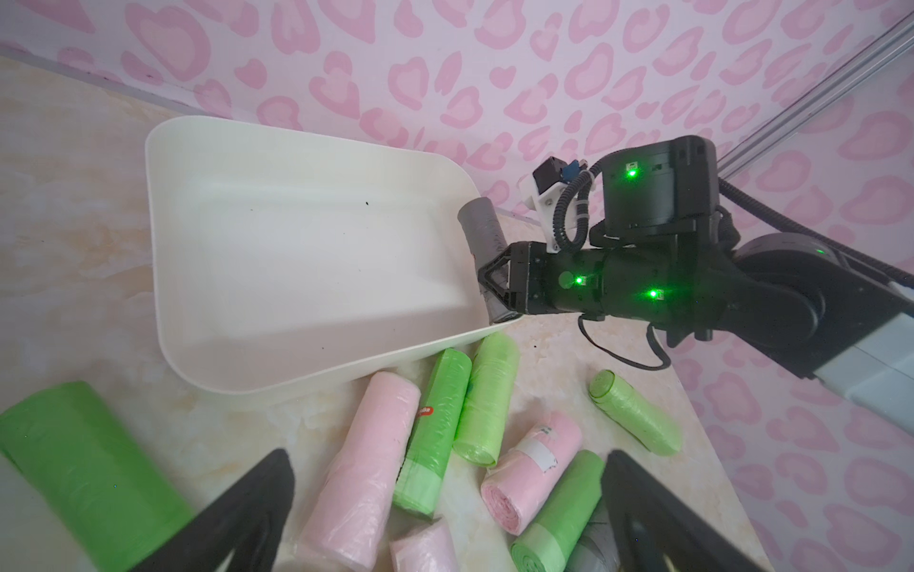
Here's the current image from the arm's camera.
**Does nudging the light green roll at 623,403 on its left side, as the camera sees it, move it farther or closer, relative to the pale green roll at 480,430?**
farther

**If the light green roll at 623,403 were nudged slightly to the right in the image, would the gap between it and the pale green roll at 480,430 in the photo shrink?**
no

